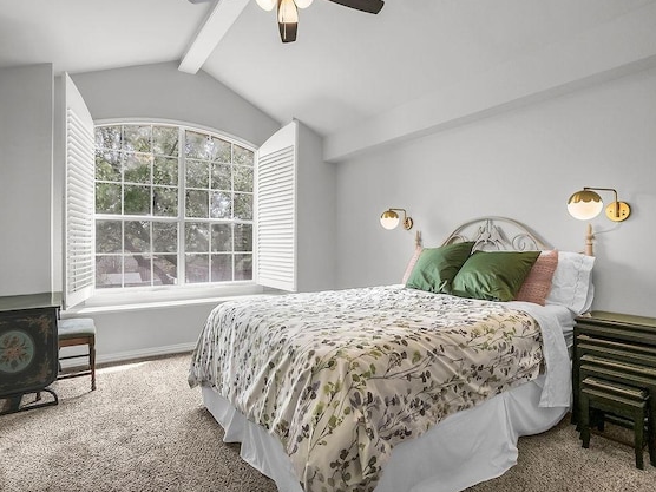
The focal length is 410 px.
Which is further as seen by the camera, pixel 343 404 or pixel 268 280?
pixel 268 280

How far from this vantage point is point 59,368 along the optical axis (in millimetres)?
2952

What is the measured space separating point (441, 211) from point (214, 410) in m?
2.57

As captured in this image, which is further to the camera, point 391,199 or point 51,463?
point 391,199

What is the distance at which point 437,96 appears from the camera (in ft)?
11.8

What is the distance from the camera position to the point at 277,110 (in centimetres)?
493

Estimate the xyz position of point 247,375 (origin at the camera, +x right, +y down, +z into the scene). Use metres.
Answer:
(-0.42, 0.68, 2.16)

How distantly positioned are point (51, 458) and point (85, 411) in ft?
2.12

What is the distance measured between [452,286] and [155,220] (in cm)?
326

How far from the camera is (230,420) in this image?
2.37 metres

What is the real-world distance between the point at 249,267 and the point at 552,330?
3.62m

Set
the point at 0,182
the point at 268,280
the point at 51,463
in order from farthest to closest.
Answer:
1. the point at 268,280
2. the point at 0,182
3. the point at 51,463

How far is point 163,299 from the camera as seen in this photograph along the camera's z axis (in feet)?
15.1

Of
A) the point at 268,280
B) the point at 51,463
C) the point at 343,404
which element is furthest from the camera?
the point at 268,280

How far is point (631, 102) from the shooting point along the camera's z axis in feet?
8.60

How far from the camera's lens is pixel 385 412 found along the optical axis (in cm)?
161

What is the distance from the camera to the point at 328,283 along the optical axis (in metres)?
5.17

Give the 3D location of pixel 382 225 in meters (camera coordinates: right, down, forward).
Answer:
(0.57, -0.21, 4.27)

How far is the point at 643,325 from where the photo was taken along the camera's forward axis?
7.37 ft

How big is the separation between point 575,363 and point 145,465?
2.48 metres

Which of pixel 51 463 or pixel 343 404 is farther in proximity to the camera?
pixel 51 463

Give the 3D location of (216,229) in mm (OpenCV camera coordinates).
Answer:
(-1342, -198, 4961)

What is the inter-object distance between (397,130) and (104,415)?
3366 mm
